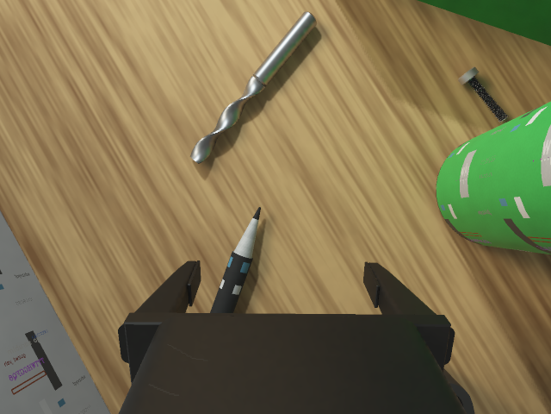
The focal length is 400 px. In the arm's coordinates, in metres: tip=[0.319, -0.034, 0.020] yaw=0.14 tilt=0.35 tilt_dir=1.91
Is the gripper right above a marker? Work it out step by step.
Marker: at (237, 270)
Going straight down, the gripper lands at: (287, 255)
Error right in the picture ≈ -0.029 m
Error up in the picture ≈ -0.008 m
Picture right, in the arm's axes = (cos(yaw), sin(yaw)) = (cos(0.14), sin(0.14)) = (0.990, 0.140)
Picture up, in the arm's axes = (-sin(yaw), cos(yaw)) = (-0.140, 0.990)
Move = error right × picture right + error up × picture up = -0.029 × (0.990, 0.140) + (-0.008) × (-0.140, 0.990) = (-0.028, -0.012) m
Goal = tip + move = (0.319, -0.034) + (-0.028, -0.012) = (0.291, -0.046) m
Distance to move = √((-0.028)² + (-0.012)²) = 0.030 m
Lined up (within 0.02 m)? 0.030 ≥ 0.02, so no
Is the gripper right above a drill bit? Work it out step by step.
Drill bit: at (256, 83)
Going straight down, the gripper lands at: (287, 255)
Error right in the picture ≈ -0.019 m
Error up in the picture ≈ 0.106 m
Picture right, in the arm's axes = (cos(yaw), sin(yaw)) = (cos(0.14), sin(0.14)) = (0.990, 0.140)
Picture up, in the arm's axes = (-sin(yaw), cos(yaw)) = (-0.140, 0.990)
Move = error right × picture right + error up × picture up = -0.019 × (0.990, 0.140) + 0.106 × (-0.140, 0.990) = (-0.034, 0.102) m
Goal = tip + move = (0.319, -0.034) + (-0.034, 0.102) = (0.285, 0.068) m
Distance to move = √((-0.034)² + 0.102²) = 0.108 m
Lined up (within 0.02 m)? 0.108 ≥ 0.02, so no
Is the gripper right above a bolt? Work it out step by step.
Bolt: at (482, 93)
Going straight down, the gripper lands at: (287, 255)
Error right in the picture ≈ 0.115 m
Error up in the picture ≈ 0.098 m
Picture right, in the arm's axes = (cos(yaw), sin(yaw)) = (cos(0.14), sin(0.14)) = (0.990, 0.140)
Picture up, in the arm's axes = (-sin(yaw), cos(yaw)) = (-0.140, 0.990)
Move = error right × picture right + error up × picture up = 0.115 × (0.990, 0.140) + 0.098 × (-0.140, 0.990) = (0.100, 0.113) m
Goal = tip + move = (0.319, -0.034) + (0.100, 0.113) = (0.419, 0.079) m
Distance to move = √(0.100² + 0.113²) = 0.151 m
Lined up (within 0.02 m)? 0.151 ≥ 0.02, so no
